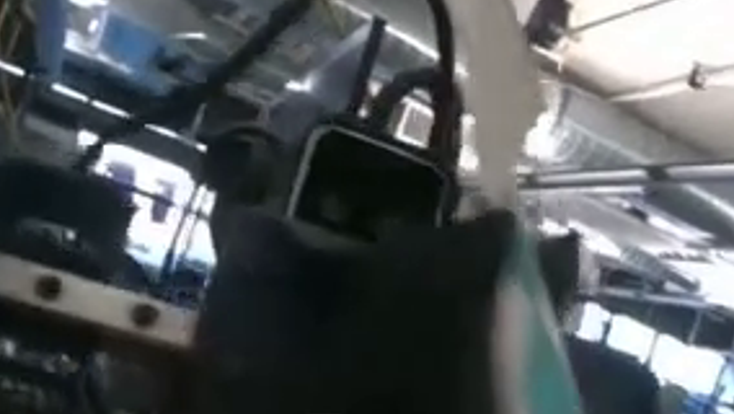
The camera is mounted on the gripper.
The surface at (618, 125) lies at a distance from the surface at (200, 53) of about 2.53 m.
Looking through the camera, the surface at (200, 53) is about 5.26 m away.
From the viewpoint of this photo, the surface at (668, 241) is 4.98 m away.
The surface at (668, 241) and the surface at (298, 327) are 5.16 m apart.
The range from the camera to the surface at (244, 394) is 0.17 m.
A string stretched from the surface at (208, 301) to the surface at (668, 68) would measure 4.56 m.
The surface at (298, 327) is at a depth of 0.17 m.
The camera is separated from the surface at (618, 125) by 4.89 m.
